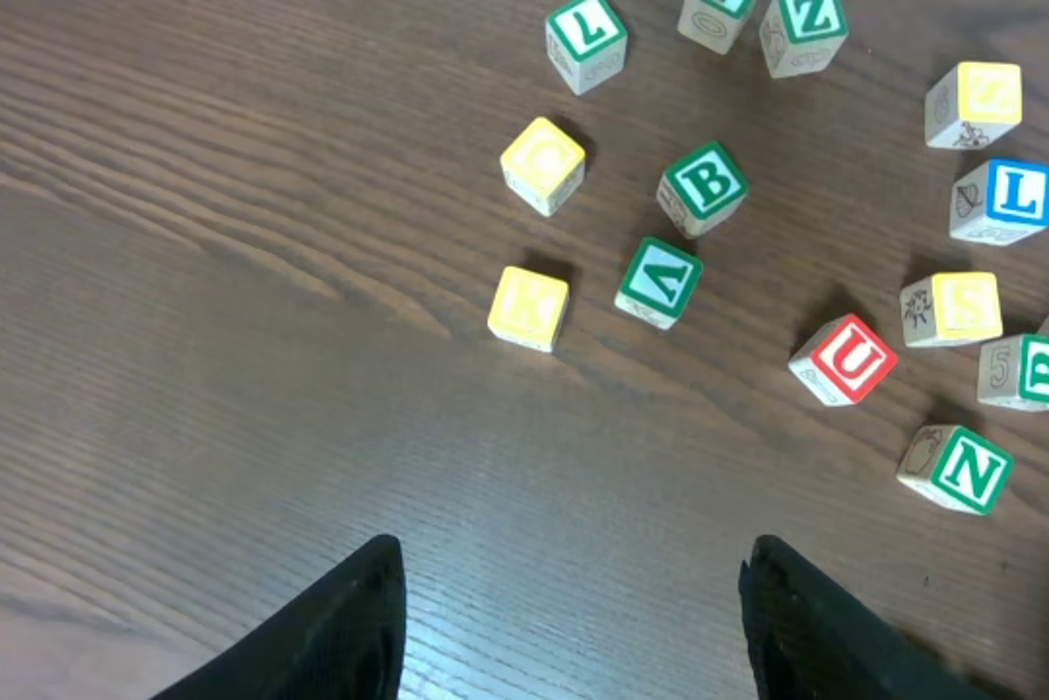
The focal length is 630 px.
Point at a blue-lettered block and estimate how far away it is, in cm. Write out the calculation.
Position in the image: (1003, 193)
Endpoints: (999, 243), (1006, 160)
Size in pixels = √((1006 - 999)² + (243 - 160)²) = 83 px
True size ≈ 3.9 cm
Depth = focal length × true size / size in pixels = 630 × 3.9 / 83 = 29.6 cm
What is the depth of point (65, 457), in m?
0.308
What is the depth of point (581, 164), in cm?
29.8
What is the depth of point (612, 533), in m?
0.302
